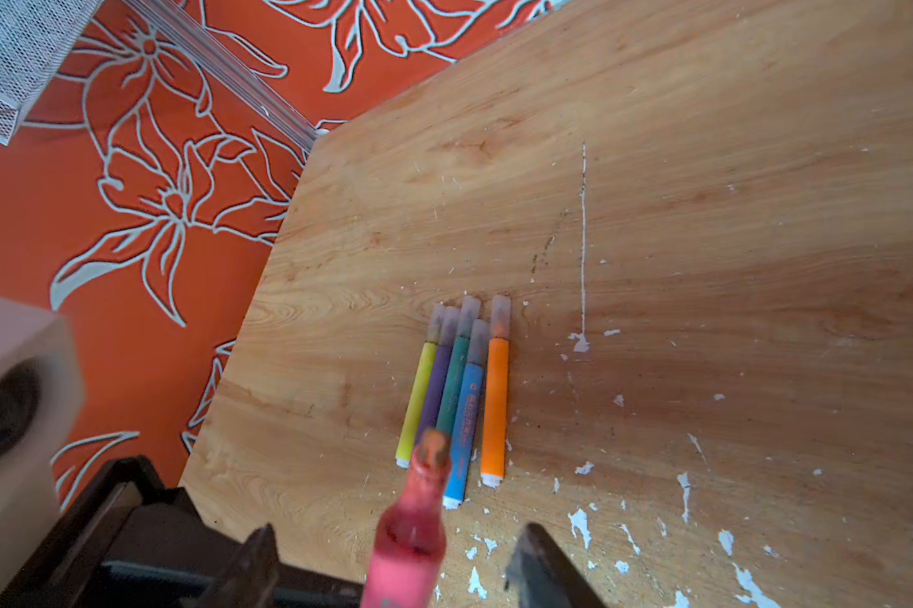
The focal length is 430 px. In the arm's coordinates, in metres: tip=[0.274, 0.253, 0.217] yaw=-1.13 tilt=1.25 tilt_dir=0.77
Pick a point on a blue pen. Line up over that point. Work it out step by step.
Blue pen: pixel (478, 348)
Going straight down, the gripper lands at: (392, 546)
Offset right in the image ≈ -0.083 m, ignoring height (the point only appears right of the landing spot because of the viewpoint)
Offset up in the image ≈ 0.161 m
Image right, in the arm's axes = (cos(yaw), sin(yaw)) = (cos(-1.13), sin(-1.13)) = (0.427, -0.904)
Image up, in the arm's axes = (-sin(yaw), cos(yaw)) = (0.904, 0.427)
Move = offset right × image right + offset up × image up = -0.083 × (0.427, -0.904) + 0.161 × (0.904, 0.427) = (0.110, 0.144) m
Goal = tip + move = (0.274, 0.253) + (0.110, 0.144) = (0.384, 0.397) m
Length of the move = √(0.110² + 0.144²) = 0.181 m
Lined up before moving (within 0.02 m)? 0.181 ≥ 0.02, so no
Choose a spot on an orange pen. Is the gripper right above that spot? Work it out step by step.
Orange pen: pixel (499, 308)
Going straight down, the gripper lands at: (392, 546)
Offset right in the image ≈ -0.059 m, ignoring height (the point only appears right of the landing spot because of the viewpoint)
Offset up in the image ≈ 0.186 m
Image right, in the arm's axes = (cos(yaw), sin(yaw)) = (cos(-1.13), sin(-1.13)) = (0.427, -0.904)
Image up, in the arm's axes = (-sin(yaw), cos(yaw)) = (0.904, 0.427)
Move = offset right × image right + offset up × image up = -0.059 × (0.427, -0.904) + 0.186 × (0.904, 0.427) = (0.143, 0.133) m
Goal = tip + move = (0.274, 0.253) + (0.143, 0.133) = (0.417, 0.386) m
Length of the move = √(0.143² + 0.133²) = 0.195 m
Lined up (within 0.02 m)? 0.195 ≥ 0.02, so no
